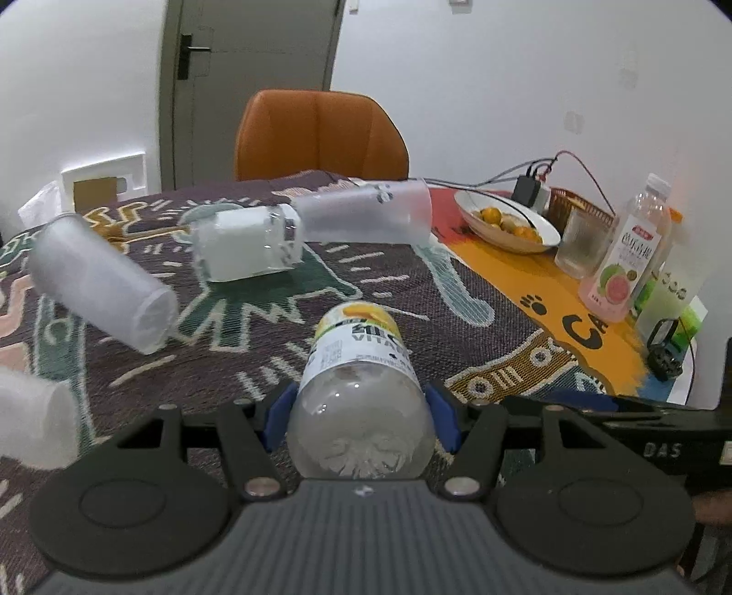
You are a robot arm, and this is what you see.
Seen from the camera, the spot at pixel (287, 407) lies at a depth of 119 mm.
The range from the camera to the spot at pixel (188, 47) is 1025 mm.
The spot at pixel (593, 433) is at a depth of 73 mm.
